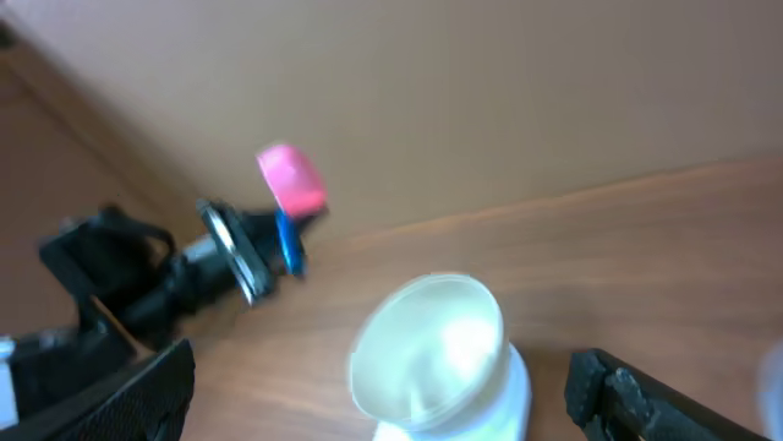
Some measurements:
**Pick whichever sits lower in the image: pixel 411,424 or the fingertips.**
pixel 411,424

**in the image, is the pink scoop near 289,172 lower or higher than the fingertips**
higher

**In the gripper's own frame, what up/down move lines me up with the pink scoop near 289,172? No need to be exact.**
down by 4 centimetres

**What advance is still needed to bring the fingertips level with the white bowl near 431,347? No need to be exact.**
28 centimetres

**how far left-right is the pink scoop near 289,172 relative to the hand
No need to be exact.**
left by 9 centimetres

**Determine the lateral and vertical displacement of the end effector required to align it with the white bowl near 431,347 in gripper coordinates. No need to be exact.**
right by 5 centimetres and down by 25 centimetres

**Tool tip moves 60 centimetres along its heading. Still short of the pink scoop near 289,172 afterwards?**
no

